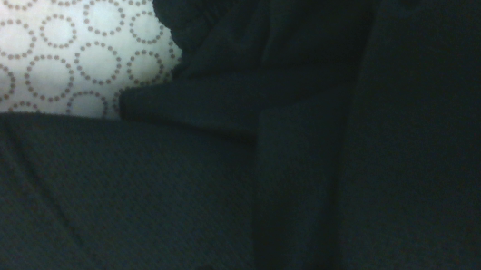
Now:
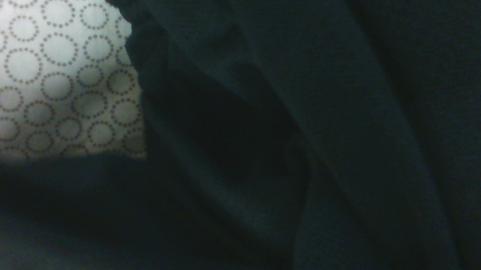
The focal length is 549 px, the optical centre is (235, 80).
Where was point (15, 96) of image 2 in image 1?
hidden
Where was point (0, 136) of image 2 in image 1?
out of view
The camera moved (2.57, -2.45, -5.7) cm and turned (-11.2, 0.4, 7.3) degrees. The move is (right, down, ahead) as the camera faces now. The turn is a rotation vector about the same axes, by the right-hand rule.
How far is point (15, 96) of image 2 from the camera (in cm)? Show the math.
Same point in image 1: hidden, so can't triangulate
Depth by eye ≈ 26.1 cm
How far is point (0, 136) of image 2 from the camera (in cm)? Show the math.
Same point in image 1: out of view, so can't triangulate
Depth by eye ≈ 26.9 cm
